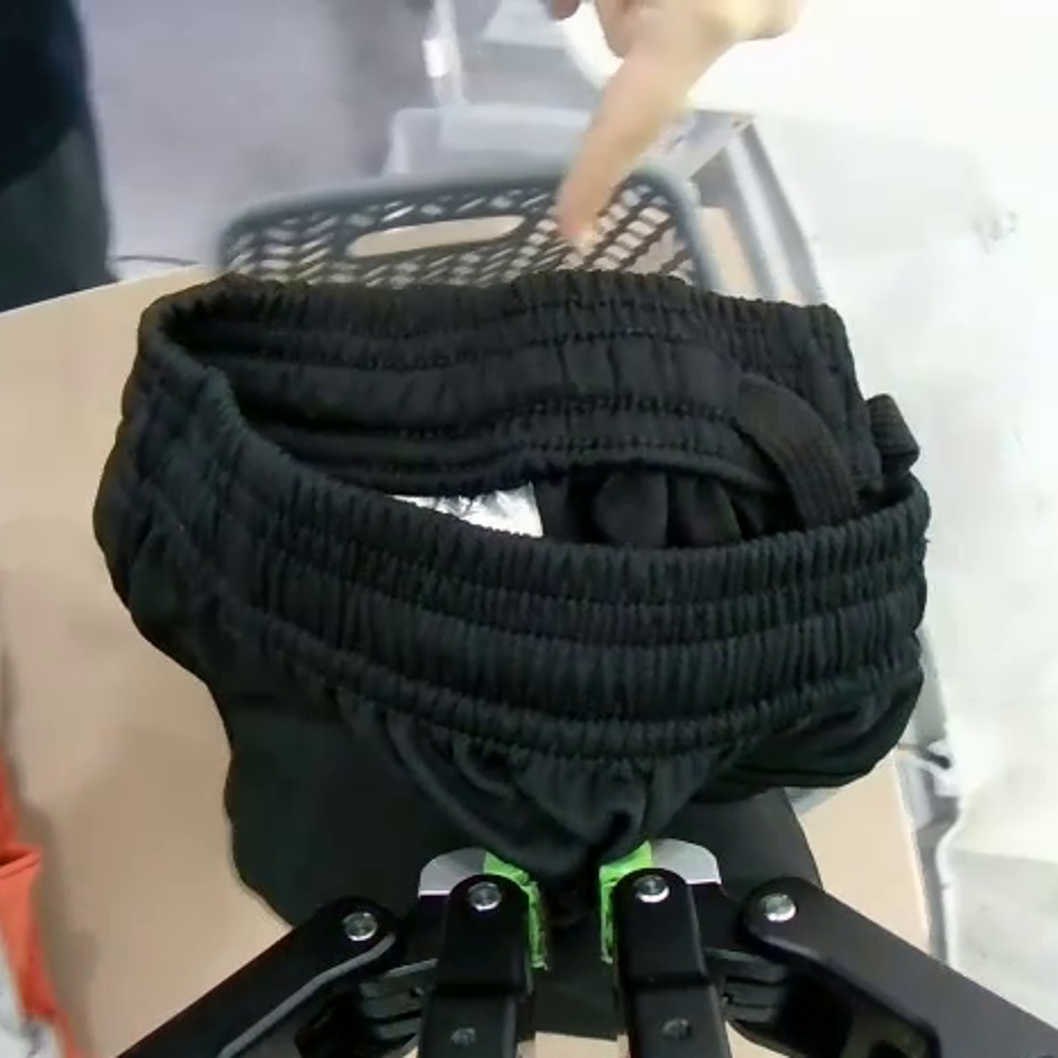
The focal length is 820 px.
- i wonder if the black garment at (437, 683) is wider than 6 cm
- yes
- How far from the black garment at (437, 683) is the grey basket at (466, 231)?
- 30.6 cm
